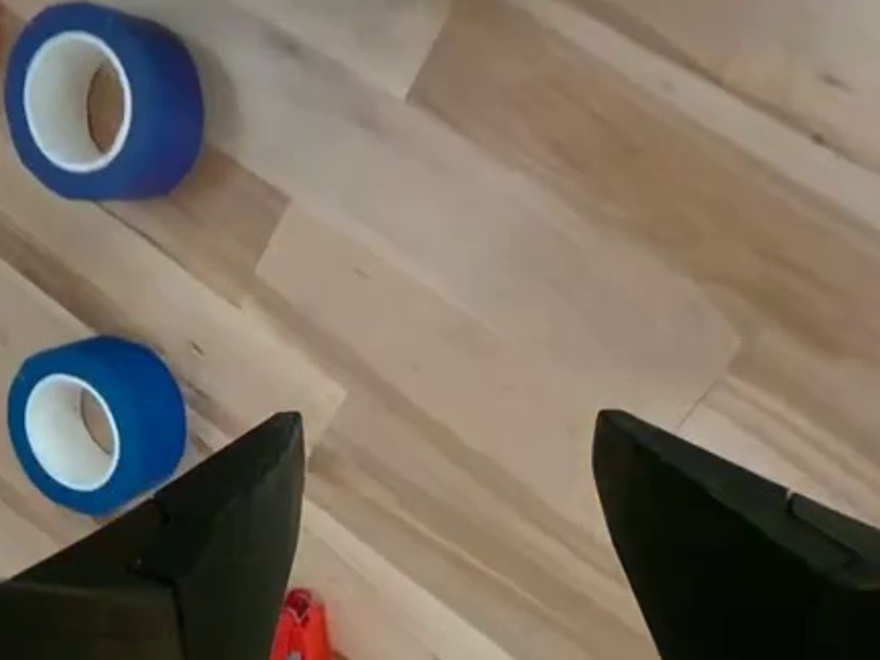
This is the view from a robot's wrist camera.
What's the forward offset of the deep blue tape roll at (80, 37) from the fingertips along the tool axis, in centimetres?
Still 12.1 cm.
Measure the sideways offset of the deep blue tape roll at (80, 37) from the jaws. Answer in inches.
It's 4.2 in to the left.
